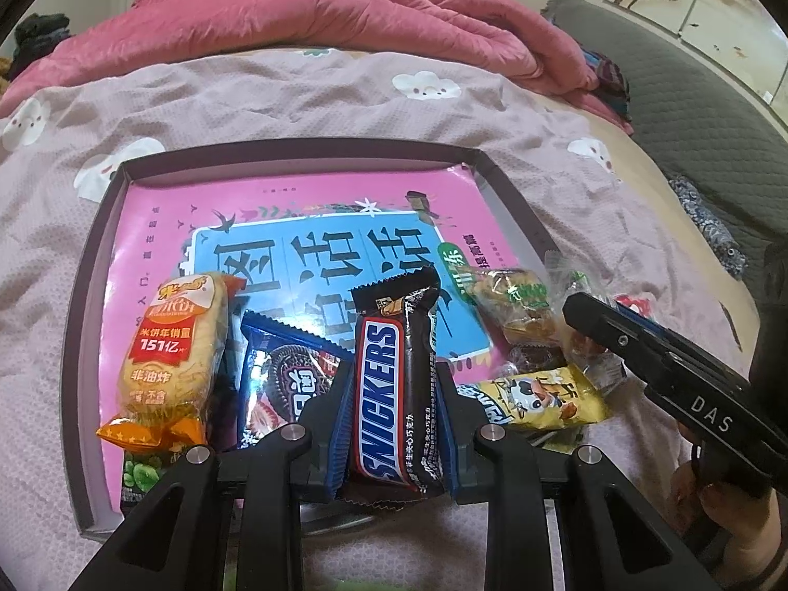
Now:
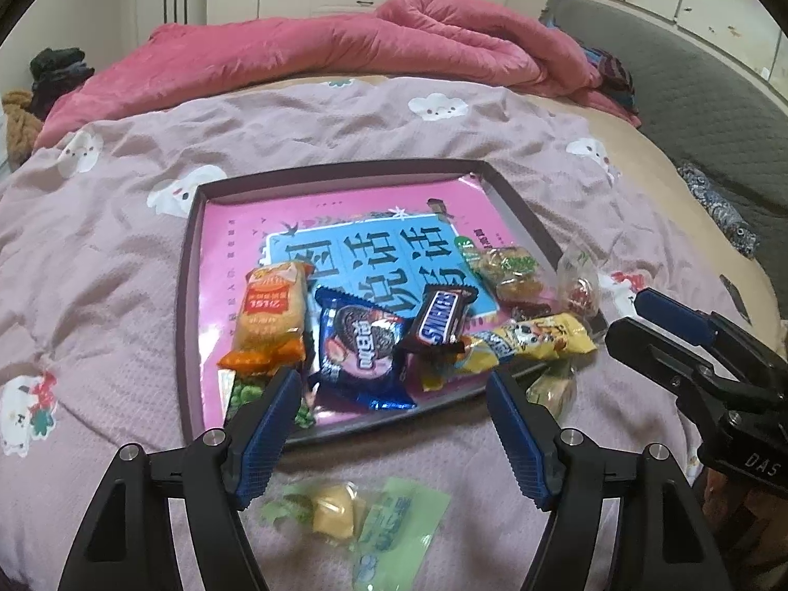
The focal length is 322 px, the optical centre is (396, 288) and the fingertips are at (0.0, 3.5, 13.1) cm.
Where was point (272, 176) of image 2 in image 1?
[213, 151]
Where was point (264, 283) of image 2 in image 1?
[164, 311]
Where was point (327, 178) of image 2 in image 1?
[282, 157]
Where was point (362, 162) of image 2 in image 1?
[328, 139]
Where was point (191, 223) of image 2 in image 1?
[103, 212]
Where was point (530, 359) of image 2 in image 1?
[531, 429]
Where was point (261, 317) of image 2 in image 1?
[149, 370]
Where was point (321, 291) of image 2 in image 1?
[250, 317]
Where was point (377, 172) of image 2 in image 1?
[345, 154]
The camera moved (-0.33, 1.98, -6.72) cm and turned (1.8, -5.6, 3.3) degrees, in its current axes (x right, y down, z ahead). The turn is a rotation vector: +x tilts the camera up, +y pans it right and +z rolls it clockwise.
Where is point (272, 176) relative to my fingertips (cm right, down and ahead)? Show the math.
In image 1: (213, 151)
Lens distortion: too large to triangulate
Estimated depth: about 26.4 cm
Right of the camera: about -11.3 cm
Down from the camera: about -10.2 cm
Offset = (right, down, depth) - fingertips = (-11.3, -10.2, 26.4) - (0.0, 3.5, 13.1) = (-11.3, -13.7, 13.3) cm
Between the fingers? no
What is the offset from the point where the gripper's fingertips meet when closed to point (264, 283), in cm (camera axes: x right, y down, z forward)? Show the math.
In image 1: (164, 311)
Lens distortion: too large to triangulate
Estimated depth: about 18.0 cm
Right of the camera: about -7.9 cm
Down from the camera: about -0.3 cm
Offset = (right, down, depth) - fingertips = (-7.9, -0.3, 18.0) - (0.0, 3.5, 13.1) = (-7.9, -3.8, 4.9) cm
Between the fingers? no
